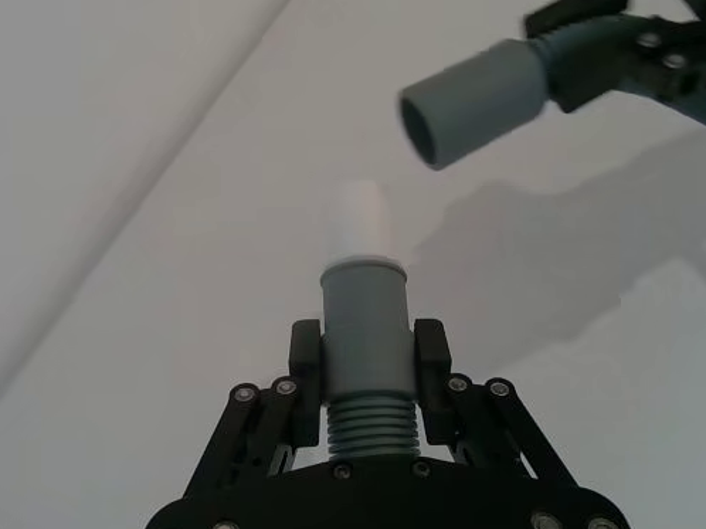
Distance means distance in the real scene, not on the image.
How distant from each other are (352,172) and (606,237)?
0.466ft

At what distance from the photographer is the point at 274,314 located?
0.272 m

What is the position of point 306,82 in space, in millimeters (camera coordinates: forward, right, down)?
(393, -32, -127)

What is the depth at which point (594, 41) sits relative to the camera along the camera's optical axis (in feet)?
0.478

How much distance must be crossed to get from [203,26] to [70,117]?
14.4 centimetres

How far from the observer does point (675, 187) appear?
28.6 centimetres

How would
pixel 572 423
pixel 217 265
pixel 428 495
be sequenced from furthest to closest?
1. pixel 217 265
2. pixel 572 423
3. pixel 428 495

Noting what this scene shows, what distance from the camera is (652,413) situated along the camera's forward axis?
21.6cm

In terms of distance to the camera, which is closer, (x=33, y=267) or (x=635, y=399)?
(x=635, y=399)

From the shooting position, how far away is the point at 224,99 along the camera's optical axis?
1.309 ft

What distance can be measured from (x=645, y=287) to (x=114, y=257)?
27.8cm

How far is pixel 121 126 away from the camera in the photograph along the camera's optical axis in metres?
0.363

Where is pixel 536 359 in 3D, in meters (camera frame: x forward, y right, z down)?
(0.237, 0.078, 0.041)

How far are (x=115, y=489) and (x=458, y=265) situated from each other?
0.600 ft

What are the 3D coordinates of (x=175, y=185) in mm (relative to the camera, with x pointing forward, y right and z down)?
(348, -111, -49)

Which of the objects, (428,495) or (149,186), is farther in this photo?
(149,186)

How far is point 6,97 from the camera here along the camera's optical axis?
0.290 meters

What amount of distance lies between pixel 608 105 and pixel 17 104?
1.090 ft

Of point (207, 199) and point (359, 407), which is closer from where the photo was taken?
point (359, 407)

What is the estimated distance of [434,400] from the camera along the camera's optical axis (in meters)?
0.143

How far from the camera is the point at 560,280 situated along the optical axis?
0.858ft

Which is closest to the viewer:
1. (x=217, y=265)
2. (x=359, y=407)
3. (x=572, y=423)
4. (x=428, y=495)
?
(x=428, y=495)

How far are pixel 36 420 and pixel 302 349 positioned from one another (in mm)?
177
